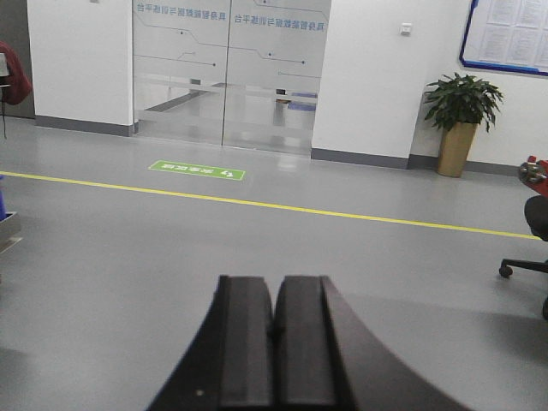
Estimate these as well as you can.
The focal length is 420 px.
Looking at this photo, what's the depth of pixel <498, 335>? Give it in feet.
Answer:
approx. 5.7 feet
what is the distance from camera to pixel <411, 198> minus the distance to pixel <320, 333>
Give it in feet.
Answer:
approx. 10.5 feet
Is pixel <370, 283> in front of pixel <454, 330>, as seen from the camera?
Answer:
no
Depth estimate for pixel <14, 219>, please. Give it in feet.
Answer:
approx. 4.9 feet
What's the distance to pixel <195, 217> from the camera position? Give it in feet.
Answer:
approx. 8.3 feet
